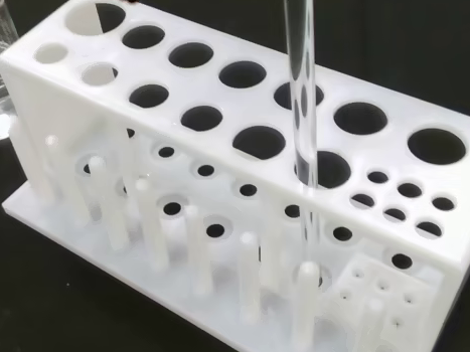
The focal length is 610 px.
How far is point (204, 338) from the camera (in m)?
0.29
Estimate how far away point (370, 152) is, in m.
0.24
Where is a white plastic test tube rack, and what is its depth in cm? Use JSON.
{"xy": [153, 132], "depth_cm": 25.8}
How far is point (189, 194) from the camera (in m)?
0.34
